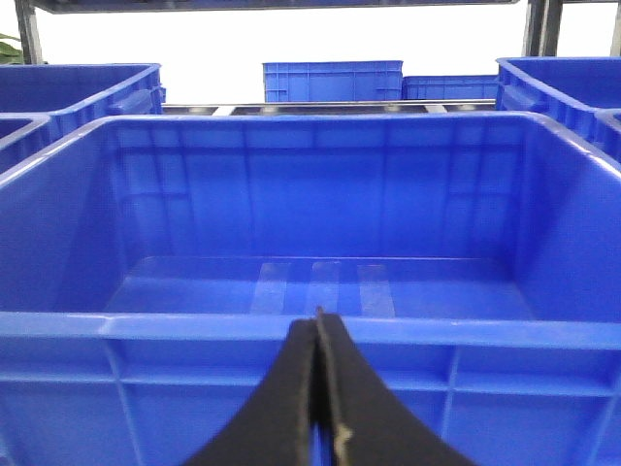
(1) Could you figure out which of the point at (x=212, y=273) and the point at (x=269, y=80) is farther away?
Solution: the point at (x=269, y=80)
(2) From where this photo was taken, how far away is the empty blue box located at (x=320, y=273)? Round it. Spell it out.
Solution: twenty inches
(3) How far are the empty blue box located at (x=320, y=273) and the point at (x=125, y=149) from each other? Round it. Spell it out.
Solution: nine inches
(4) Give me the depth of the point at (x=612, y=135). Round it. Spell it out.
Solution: seventeen inches
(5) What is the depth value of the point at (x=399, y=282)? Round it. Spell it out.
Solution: nineteen inches
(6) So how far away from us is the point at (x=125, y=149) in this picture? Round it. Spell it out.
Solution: nineteen inches
